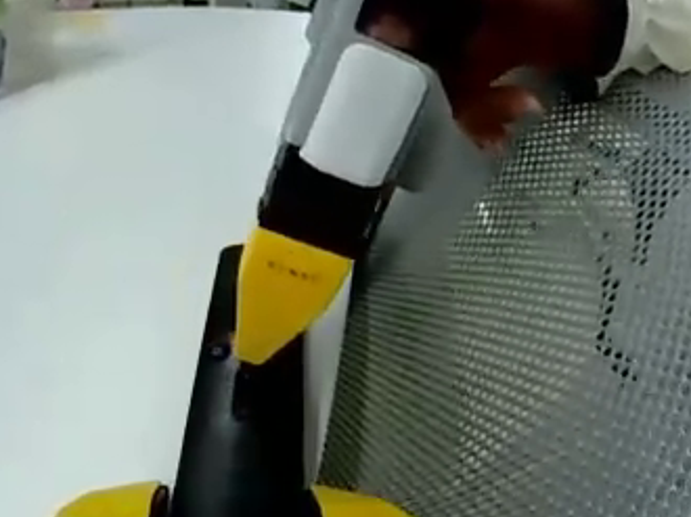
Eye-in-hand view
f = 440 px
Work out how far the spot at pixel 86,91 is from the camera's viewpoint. 16.4 in from the camera.
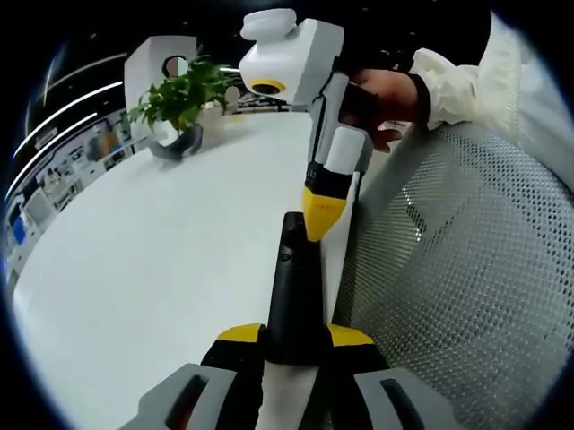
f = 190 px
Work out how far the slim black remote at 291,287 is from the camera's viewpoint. 5.0 in from the camera.
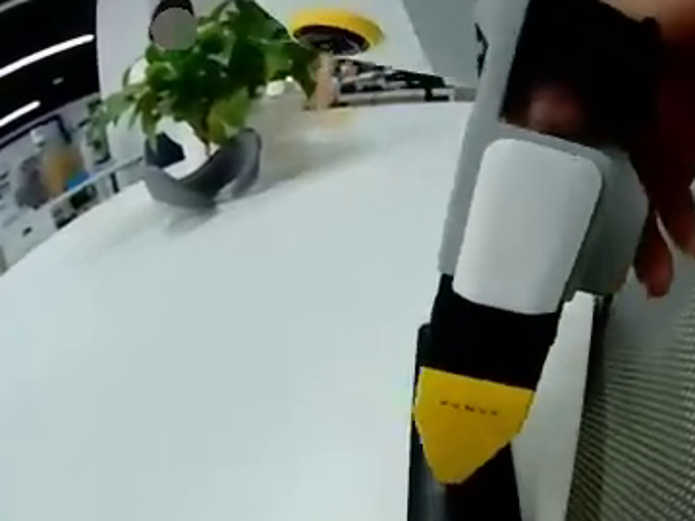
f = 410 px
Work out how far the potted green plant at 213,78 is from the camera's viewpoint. 20.7 in from the camera.
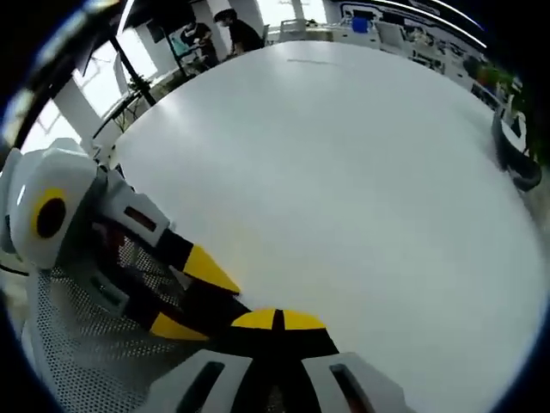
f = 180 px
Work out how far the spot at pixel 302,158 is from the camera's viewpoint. 7.1 in from the camera.
